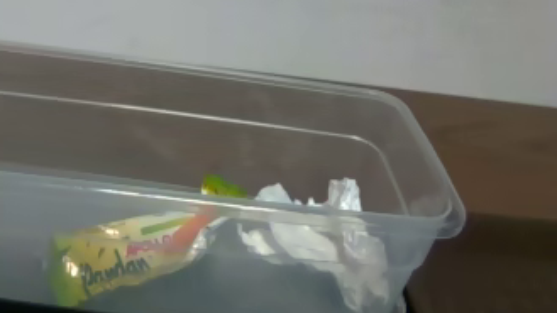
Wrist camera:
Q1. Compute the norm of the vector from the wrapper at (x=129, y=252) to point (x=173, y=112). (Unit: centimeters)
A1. Point (x=173, y=112) lies at a distance from the wrapper at (x=129, y=252) of about 12.3cm.

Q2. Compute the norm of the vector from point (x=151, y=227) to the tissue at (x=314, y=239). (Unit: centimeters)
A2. The tissue at (x=314, y=239) lies at a distance from point (x=151, y=227) of about 7.3cm.

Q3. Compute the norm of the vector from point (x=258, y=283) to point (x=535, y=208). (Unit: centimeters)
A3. Point (x=535, y=208) lies at a distance from point (x=258, y=283) of about 31.2cm.

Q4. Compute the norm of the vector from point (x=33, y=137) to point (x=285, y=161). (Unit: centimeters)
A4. Point (x=285, y=161) lies at a distance from point (x=33, y=137) of about 16.8cm.

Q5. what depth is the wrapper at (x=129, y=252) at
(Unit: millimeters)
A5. The depth of the wrapper at (x=129, y=252) is 248mm.

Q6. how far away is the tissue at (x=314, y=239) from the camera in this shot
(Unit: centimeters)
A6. From the lens, the tissue at (x=314, y=239) is about 25.0cm away.

